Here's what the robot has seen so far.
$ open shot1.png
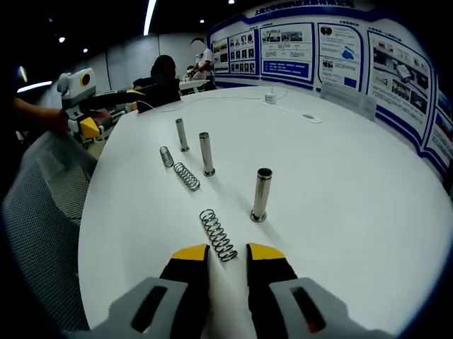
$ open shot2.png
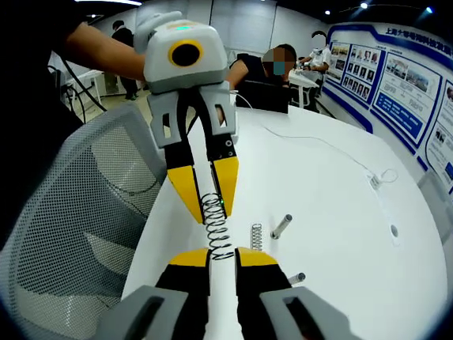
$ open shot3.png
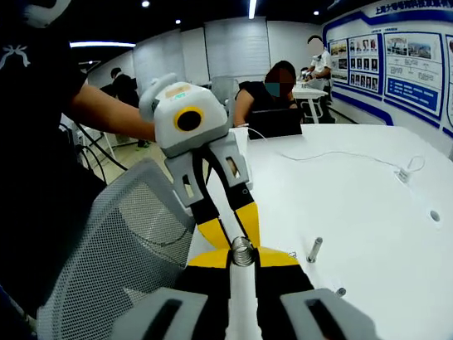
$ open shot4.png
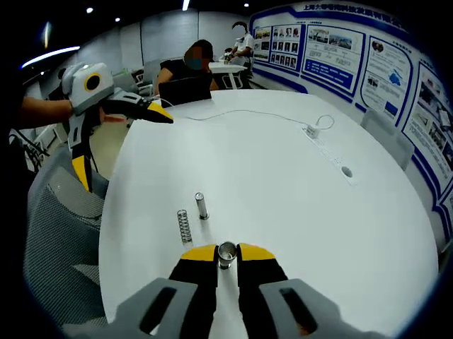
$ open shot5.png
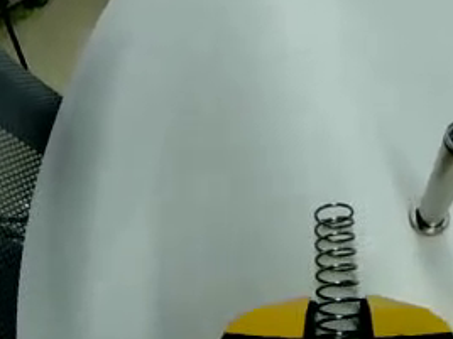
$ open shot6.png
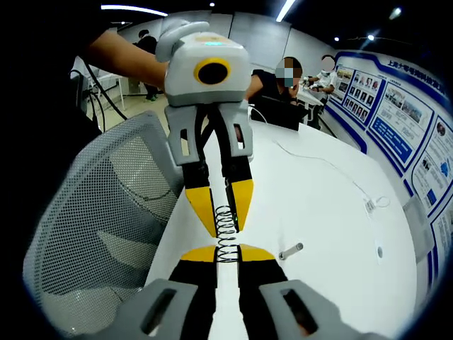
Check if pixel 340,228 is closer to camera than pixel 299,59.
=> yes
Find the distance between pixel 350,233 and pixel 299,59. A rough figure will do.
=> about 472 centimetres
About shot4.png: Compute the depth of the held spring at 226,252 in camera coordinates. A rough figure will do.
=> about 11 centimetres
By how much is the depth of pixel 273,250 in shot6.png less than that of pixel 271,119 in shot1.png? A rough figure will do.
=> 14 centimetres
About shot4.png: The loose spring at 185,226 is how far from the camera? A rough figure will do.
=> about 21 centimetres
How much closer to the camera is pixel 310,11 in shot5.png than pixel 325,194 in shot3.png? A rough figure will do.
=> 14 centimetres
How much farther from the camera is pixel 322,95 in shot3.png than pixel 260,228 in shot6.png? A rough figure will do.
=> 154 centimetres
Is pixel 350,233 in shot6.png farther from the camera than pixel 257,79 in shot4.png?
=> no
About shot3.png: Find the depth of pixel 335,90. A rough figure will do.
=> about 341 centimetres
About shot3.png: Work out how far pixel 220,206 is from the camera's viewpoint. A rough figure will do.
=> about 39 centimetres
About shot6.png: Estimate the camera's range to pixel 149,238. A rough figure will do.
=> about 25 centimetres
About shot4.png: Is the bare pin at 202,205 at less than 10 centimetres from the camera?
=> no
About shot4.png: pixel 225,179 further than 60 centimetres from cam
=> no
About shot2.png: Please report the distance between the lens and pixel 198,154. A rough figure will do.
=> about 38 centimetres
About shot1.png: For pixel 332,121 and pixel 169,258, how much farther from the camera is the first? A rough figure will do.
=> about 28 centimetres
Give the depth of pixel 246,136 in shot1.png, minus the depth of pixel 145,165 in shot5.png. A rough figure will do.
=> 10 centimetres
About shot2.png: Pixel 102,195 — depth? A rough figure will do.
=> about 21 centimetres
